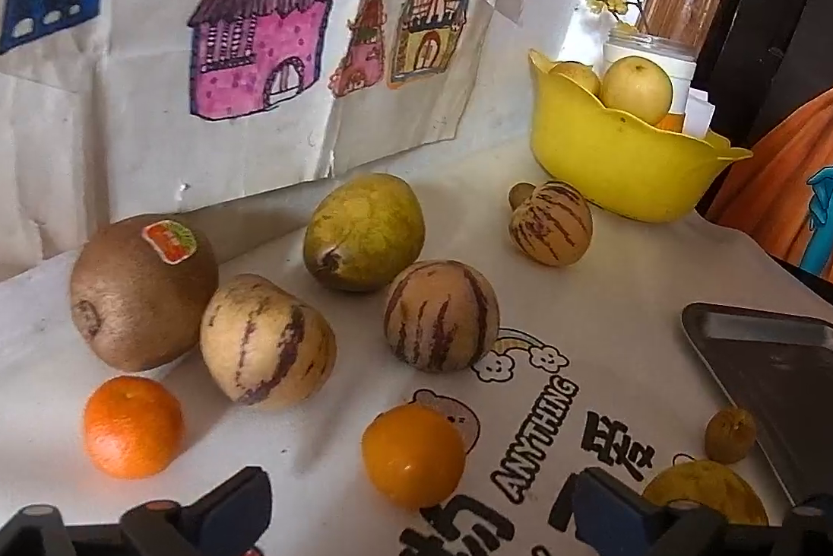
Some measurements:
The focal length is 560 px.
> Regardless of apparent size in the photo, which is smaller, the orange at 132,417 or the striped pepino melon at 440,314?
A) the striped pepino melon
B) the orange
B
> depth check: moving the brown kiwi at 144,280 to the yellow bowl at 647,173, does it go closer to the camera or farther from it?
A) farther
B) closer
A
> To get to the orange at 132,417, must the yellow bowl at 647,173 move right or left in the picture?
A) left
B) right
A
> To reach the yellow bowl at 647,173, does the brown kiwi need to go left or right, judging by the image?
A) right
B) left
A
